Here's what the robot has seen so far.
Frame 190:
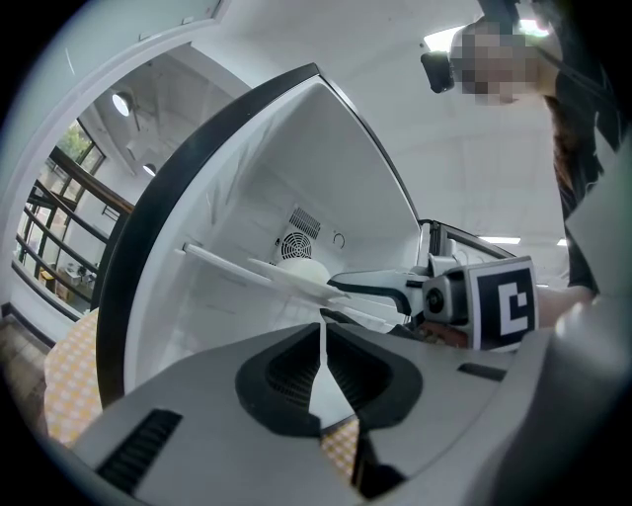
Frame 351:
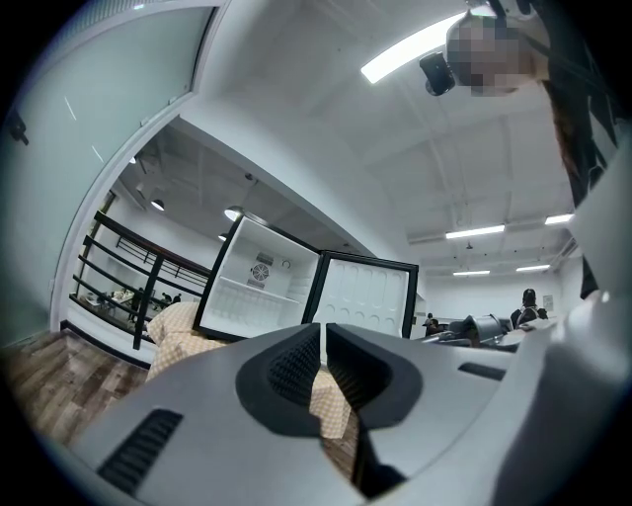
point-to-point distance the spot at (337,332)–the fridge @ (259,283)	695 millimetres
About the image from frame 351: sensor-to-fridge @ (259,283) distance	707 millimetres
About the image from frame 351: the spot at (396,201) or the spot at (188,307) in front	the spot at (188,307)
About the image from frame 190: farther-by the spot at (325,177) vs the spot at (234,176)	151 millimetres
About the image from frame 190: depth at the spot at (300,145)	218 millimetres
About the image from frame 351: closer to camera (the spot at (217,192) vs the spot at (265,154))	the spot at (265,154)
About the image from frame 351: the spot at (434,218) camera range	3261 millimetres
